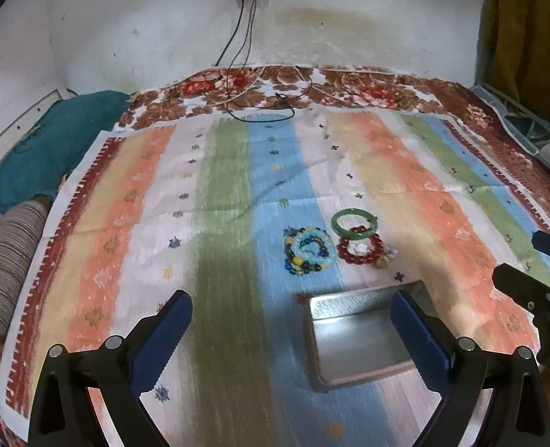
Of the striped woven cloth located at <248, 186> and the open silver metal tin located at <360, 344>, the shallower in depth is the open silver metal tin.
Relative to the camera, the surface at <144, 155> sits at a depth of 0.561 m.
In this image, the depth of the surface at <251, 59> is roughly 0.822 m.
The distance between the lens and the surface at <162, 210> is 0.421 m.
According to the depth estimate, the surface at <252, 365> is 0.244 m from the camera.
